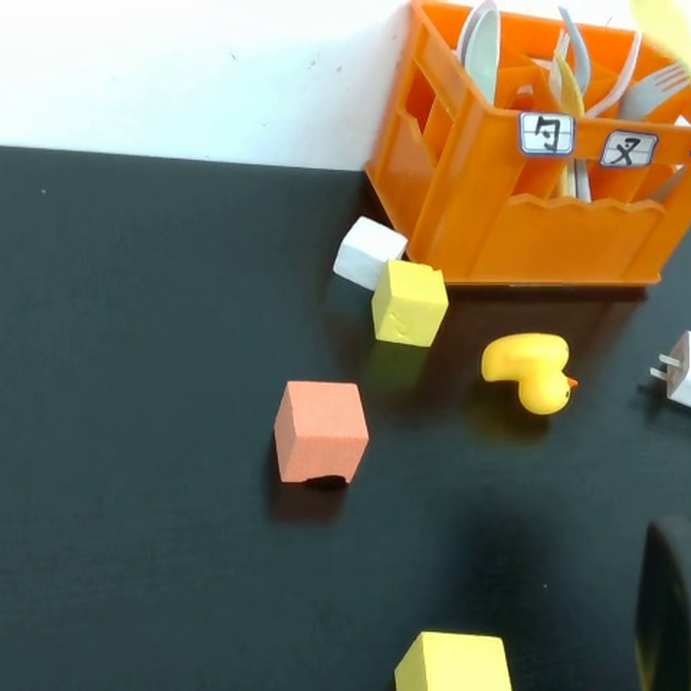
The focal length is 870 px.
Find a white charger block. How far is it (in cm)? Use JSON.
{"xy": [370, 245], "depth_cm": 55.3}
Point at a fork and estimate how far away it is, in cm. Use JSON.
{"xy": [658, 87], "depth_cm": 56.5}
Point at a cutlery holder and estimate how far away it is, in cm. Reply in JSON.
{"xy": [475, 208], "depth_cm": 54.5}
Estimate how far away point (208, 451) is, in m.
0.434
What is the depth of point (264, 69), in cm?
58.2
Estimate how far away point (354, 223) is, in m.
0.613
